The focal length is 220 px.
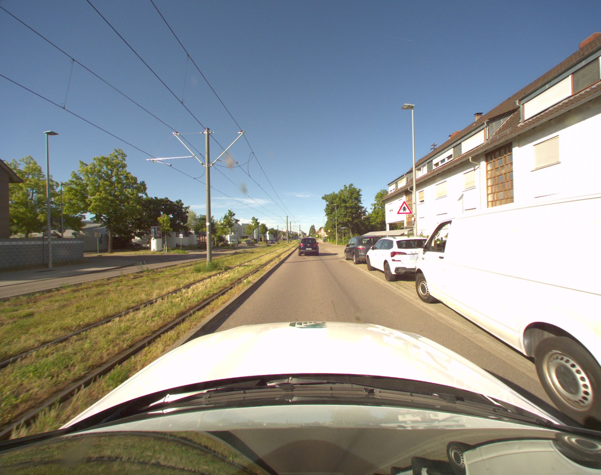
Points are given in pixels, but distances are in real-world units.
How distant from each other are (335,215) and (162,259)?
116 ft

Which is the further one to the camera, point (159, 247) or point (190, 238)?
point (190, 238)

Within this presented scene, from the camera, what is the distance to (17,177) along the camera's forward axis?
58.1 feet

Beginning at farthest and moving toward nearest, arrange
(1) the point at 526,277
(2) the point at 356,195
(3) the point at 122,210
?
(2) the point at 356,195, (3) the point at 122,210, (1) the point at 526,277

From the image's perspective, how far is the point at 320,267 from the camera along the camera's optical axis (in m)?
11.9

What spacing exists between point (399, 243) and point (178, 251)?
32256 mm

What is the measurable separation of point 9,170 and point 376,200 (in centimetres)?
5134

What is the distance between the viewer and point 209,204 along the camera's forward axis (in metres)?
11.5

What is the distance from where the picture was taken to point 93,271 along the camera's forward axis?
13438mm

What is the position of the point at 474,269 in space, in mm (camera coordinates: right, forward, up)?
(2359, 3126, -451)

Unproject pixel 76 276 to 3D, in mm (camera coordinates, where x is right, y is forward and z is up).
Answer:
(-12220, 12052, -2148)

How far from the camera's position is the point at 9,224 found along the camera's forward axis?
17379 mm

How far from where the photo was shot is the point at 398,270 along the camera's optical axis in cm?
694

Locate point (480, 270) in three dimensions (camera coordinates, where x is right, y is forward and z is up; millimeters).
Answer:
(2318, 2961, -443)

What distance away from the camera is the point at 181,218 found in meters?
39.0

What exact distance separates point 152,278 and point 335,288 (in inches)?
301

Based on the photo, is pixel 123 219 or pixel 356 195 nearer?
pixel 123 219

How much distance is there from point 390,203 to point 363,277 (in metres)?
26.6

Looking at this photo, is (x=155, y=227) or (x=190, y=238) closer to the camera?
(x=155, y=227)

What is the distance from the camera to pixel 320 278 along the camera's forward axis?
8.60 m

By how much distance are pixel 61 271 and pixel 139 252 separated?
22883 millimetres

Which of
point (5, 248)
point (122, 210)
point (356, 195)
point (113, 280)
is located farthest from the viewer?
point (356, 195)

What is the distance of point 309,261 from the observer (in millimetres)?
15381
